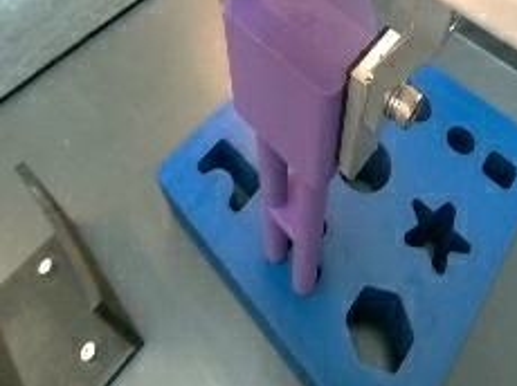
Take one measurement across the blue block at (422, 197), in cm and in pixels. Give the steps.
Real size ≈ 23.9 cm
Opposite edges: (261, 322), (515, 126)
Size in pixels = √((515 - 261)² + (322 - 126)²) = 321 px
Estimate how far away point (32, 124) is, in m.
0.38
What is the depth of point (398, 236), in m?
0.25
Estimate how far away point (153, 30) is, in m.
0.44
